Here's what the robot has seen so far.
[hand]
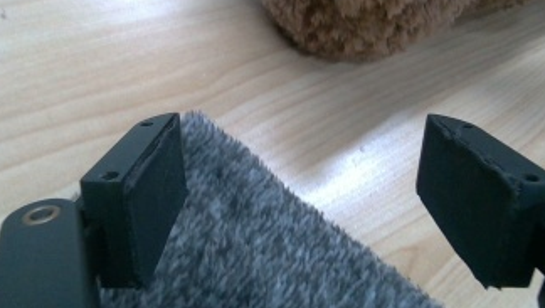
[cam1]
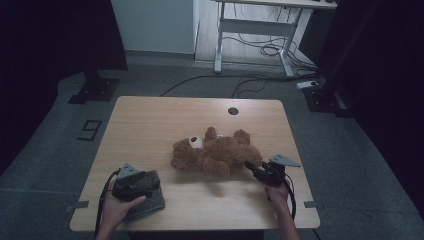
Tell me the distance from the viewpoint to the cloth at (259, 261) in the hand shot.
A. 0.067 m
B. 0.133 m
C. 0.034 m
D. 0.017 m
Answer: B
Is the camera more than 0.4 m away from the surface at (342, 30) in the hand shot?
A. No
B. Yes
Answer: A
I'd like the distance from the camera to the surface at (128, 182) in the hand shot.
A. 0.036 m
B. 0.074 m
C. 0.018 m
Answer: B
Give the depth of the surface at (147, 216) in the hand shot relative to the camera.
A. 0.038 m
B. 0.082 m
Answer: B
